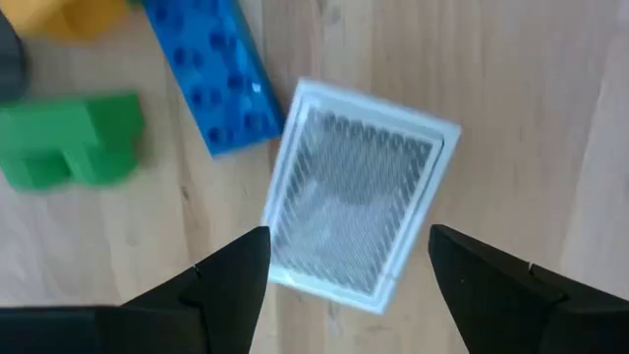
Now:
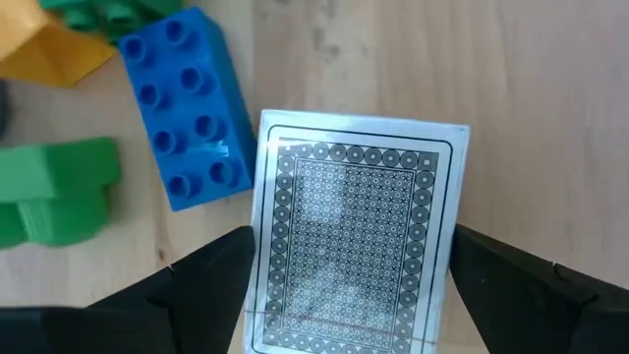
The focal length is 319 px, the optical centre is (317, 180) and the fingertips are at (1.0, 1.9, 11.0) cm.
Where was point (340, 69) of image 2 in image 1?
[341, 32]
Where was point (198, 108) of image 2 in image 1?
[227, 68]
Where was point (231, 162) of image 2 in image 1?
[258, 114]
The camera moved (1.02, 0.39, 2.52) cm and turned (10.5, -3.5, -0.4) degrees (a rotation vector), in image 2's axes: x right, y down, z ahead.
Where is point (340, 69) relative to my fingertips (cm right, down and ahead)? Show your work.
In image 1: (341, 32)
Lens distortion: small
Without the rotation = (341, 32) rotated by (-10.5, 3.5, 0.4) degrees = (359, 98)
Parallax in y = 98 - 69 = 29 px
Pixels from centre = 98 - 180 = -82 px
Depth = (focal length * move down - pixels from centre * move ahead) / parallax = (319 * 0.39 - (-82) * 2.52) / 29 = (124.41 - (-206.64)) / 29 = 331.05 / 29 = 11.4 cm
Right of the camera = (x - centre x) * depth / focal length = (340 - 317) * 11.4 / 319 = 0.8 cm
Down from the camera = (y - centre y) * depth / focal length = (69 - 180) * 11.4 / 319 = -4.0 cm
From the fingertips = (right, down, depth) - fingertips = (0.8, -4.0, 11.4) - (1.0, 1.9, 11.0) = (-0.2, -5.9, 0.4) cm
Between the fingers? no
